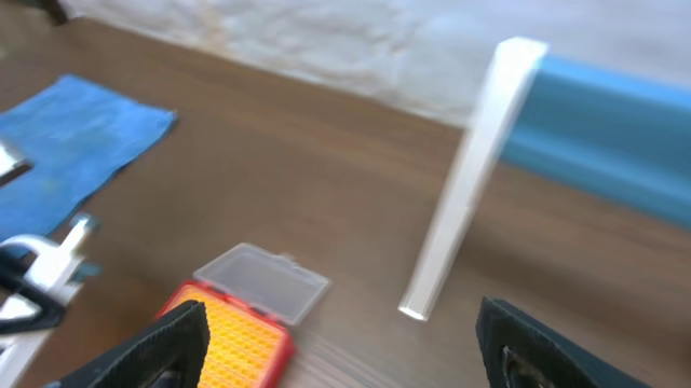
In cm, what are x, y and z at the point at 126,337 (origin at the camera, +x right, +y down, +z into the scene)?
(-23.8, 15.5, 38.6)

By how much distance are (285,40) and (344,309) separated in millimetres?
457

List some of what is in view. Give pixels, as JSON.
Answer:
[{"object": "tip box", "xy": [226, 340]}]

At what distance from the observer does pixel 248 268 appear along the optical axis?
42.8 cm

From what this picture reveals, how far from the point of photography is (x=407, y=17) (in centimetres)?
47.9

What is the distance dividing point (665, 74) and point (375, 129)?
13.94 inches

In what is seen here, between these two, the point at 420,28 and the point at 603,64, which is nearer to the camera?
the point at 603,64

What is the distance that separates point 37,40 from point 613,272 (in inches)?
44.49

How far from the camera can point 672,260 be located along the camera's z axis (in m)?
0.41

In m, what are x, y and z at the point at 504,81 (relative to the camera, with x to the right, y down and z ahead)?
(0.095, -0.069, 0.209)

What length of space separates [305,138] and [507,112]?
380 millimetres

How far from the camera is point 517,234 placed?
441mm

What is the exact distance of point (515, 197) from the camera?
0.47m

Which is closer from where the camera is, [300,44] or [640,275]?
[640,275]

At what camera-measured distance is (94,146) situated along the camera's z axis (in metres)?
0.56

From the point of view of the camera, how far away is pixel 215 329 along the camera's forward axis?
9.3 centimetres

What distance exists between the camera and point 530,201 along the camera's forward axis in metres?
0.47

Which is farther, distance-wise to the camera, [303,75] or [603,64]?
[303,75]
